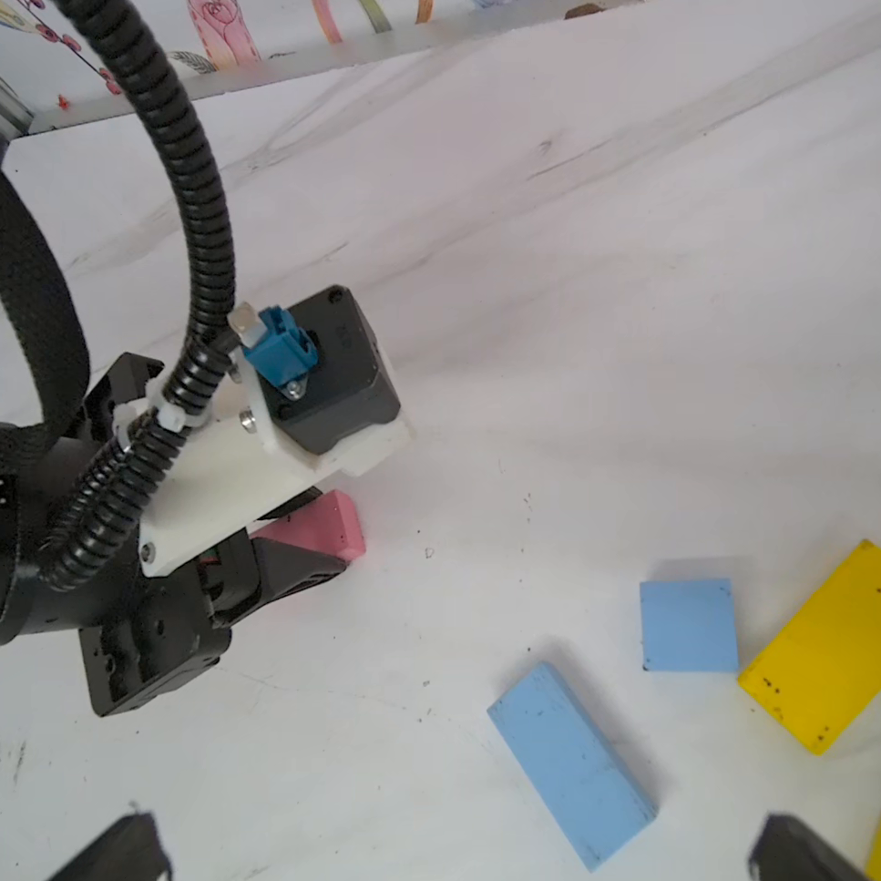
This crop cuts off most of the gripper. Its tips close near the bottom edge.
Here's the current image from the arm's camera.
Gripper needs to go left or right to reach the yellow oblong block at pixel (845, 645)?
Right.
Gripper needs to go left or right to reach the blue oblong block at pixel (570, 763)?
Right.
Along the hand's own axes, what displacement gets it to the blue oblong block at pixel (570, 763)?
Right: 4.1 centimetres, then down: 8.3 centimetres, then forward: 9.3 centimetres.
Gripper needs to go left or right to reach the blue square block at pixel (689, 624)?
Right.
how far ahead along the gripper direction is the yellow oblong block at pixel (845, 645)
Approx. 9.4 centimetres.
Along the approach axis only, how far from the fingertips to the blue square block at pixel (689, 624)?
Approx. 11.2 centimetres.
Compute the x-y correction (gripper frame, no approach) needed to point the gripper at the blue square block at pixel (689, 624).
Right: 8.2 centimetres, then down: 4.0 centimetres.
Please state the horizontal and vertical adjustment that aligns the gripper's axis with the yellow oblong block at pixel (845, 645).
Right: 12.4 centimetres, then down: 3.4 centimetres.
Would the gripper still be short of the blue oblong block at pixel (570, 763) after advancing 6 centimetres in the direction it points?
Yes.
